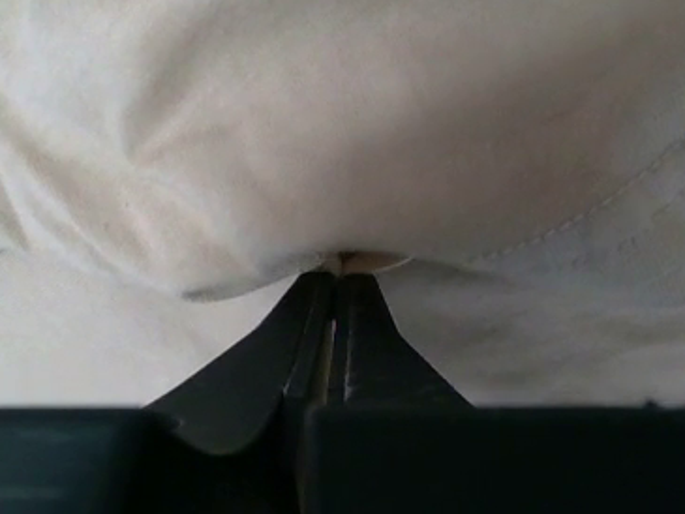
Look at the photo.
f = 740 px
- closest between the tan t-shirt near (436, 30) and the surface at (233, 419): surface at (233, 419)
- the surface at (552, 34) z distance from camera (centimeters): 10.7
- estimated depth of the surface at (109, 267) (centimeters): 13.9
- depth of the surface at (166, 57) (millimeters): 114
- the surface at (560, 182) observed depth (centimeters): 11.9
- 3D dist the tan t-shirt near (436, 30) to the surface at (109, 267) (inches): 2.9
